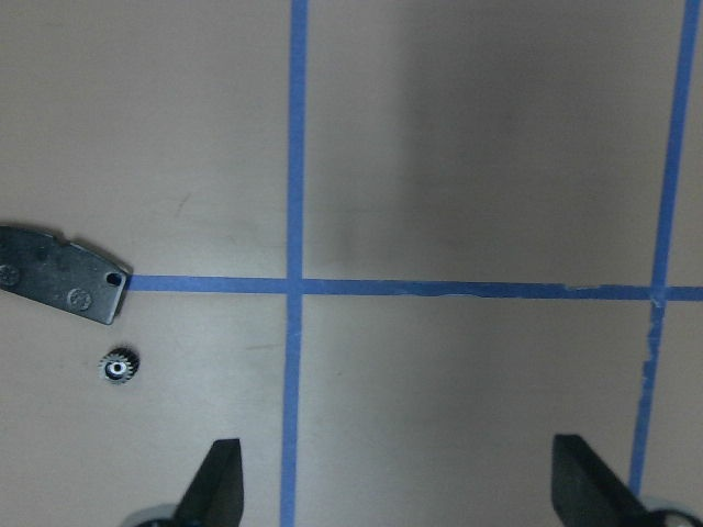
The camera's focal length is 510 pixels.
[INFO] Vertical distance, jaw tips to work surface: 17 cm
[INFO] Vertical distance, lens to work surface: 32 cm
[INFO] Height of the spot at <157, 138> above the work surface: 0 cm
